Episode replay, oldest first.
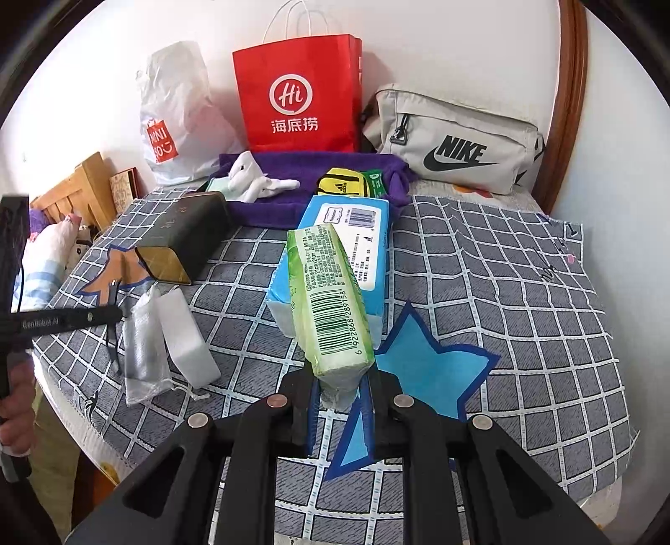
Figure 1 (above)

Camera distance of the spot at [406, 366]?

20.4 cm

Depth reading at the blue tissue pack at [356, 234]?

23.3 cm

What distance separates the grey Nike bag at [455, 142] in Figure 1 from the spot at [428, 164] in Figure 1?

6.8 cm

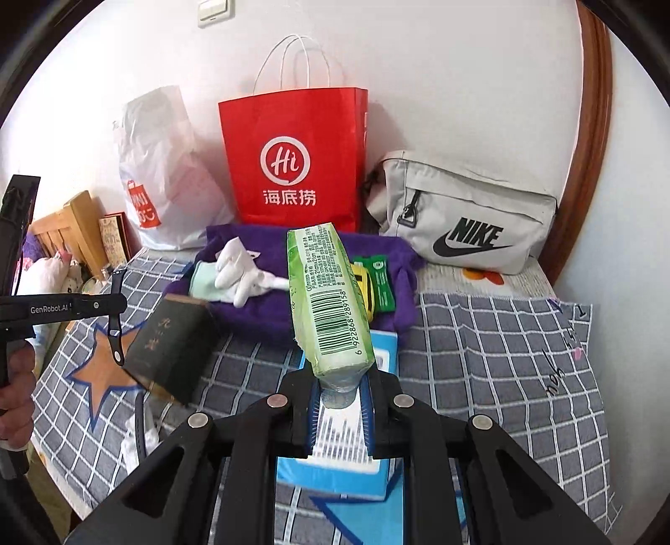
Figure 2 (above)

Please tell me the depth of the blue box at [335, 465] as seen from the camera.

15.9 cm

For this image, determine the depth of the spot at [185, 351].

23.7 cm

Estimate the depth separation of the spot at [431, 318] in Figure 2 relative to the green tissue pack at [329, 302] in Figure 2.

23.2 cm

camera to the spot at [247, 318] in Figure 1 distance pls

24.2 cm

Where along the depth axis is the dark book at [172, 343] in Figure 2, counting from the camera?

22.8 cm

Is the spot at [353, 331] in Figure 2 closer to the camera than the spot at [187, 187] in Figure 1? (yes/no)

yes

